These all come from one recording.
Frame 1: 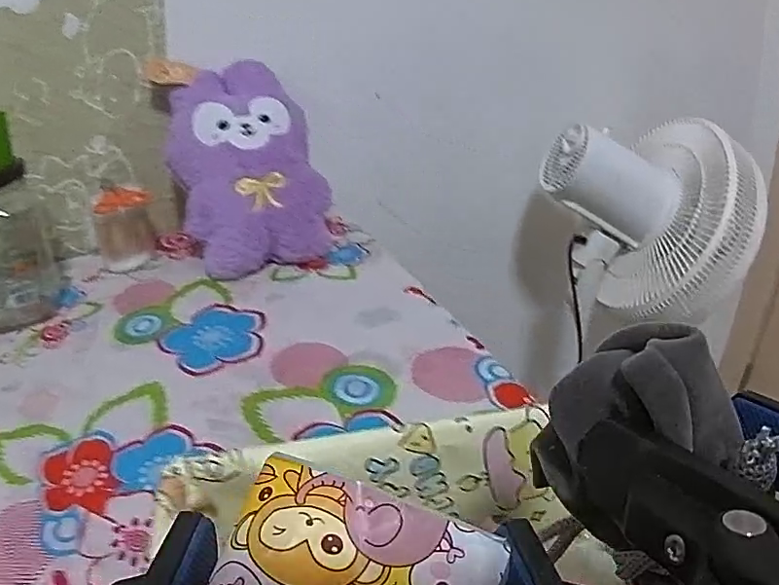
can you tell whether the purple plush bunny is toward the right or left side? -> Left.
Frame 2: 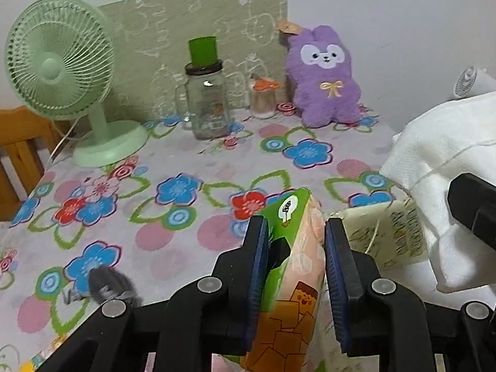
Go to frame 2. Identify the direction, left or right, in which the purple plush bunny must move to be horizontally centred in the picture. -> Left.
